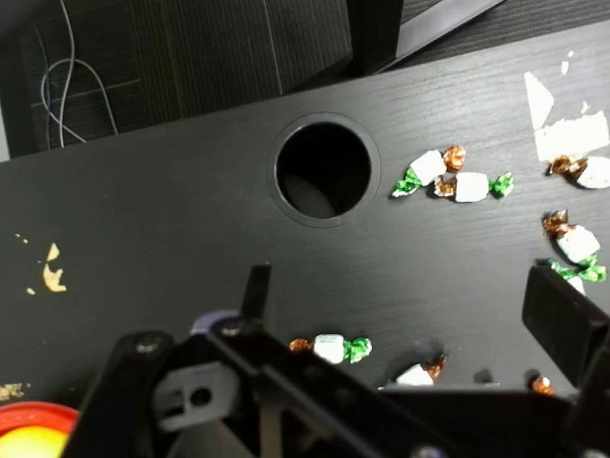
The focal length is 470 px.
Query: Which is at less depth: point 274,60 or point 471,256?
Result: point 471,256
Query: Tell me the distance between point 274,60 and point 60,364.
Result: 91.2 cm
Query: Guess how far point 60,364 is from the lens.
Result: 39.1 cm
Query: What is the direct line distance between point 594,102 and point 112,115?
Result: 111.3 cm
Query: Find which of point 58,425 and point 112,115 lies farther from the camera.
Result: point 112,115
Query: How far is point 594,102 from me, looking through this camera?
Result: 33.7 cm
